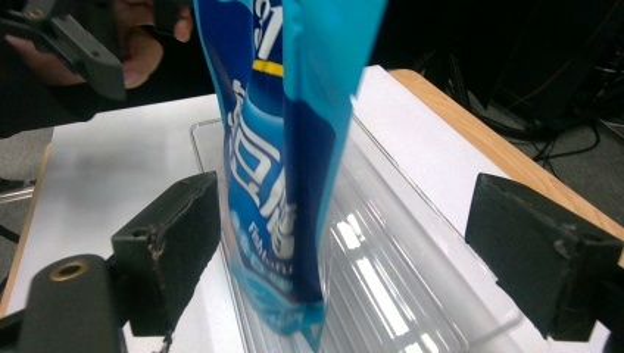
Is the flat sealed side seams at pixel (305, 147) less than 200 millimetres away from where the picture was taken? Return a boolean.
true
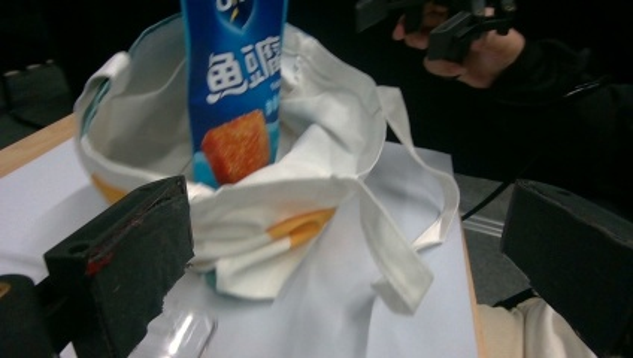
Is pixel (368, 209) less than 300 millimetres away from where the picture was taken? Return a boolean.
true
